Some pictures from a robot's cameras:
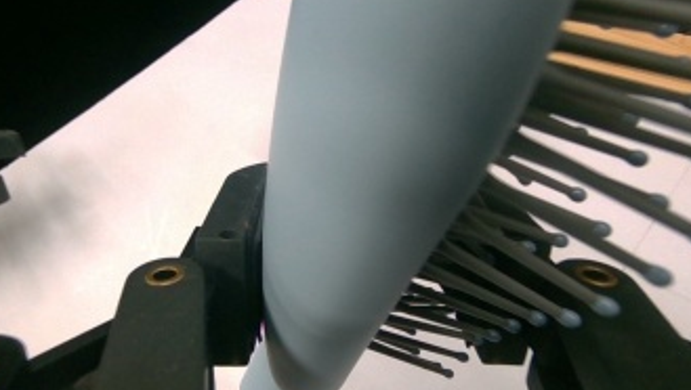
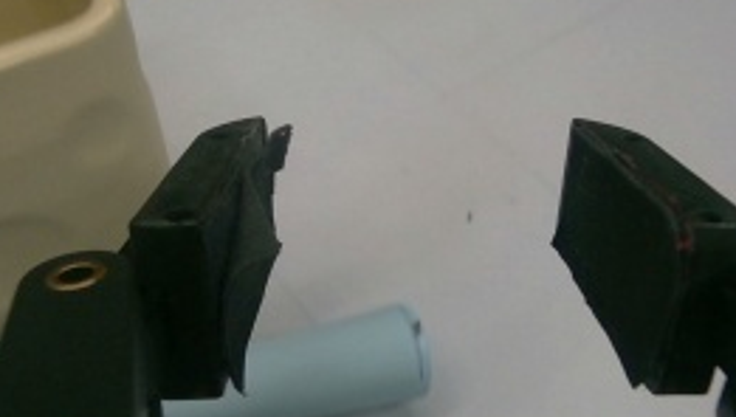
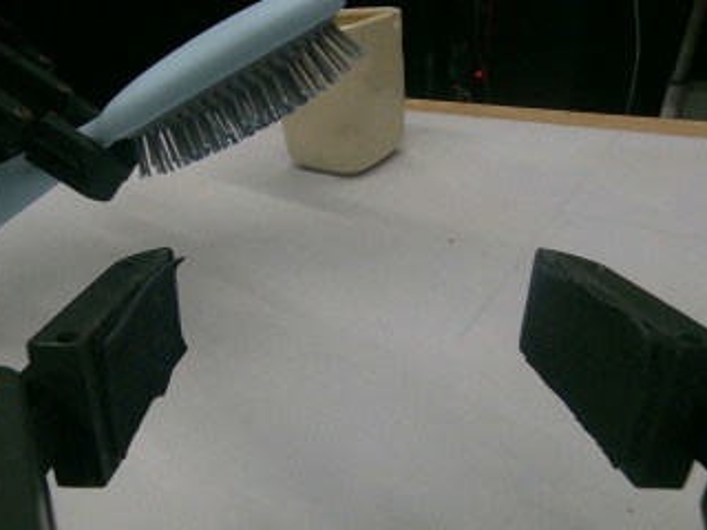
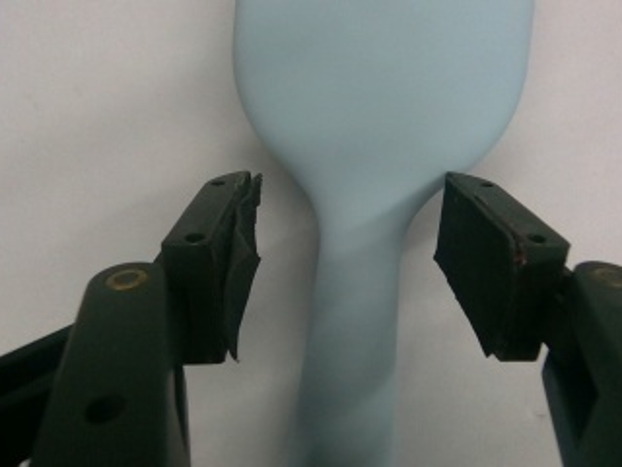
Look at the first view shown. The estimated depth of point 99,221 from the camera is 38.3 centimetres.
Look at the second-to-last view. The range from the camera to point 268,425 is 18.7 centimetres.
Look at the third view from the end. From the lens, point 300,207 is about 24.9 centimetres away.
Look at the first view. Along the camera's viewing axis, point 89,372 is 6.4 centimetres out.
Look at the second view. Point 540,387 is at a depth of 21.1 centimetres.
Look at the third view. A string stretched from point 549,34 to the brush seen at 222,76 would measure 169.7 centimetres.
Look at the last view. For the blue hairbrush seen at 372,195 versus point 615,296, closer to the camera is point 615,296.
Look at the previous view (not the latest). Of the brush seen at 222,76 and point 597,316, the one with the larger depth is the brush seen at 222,76.
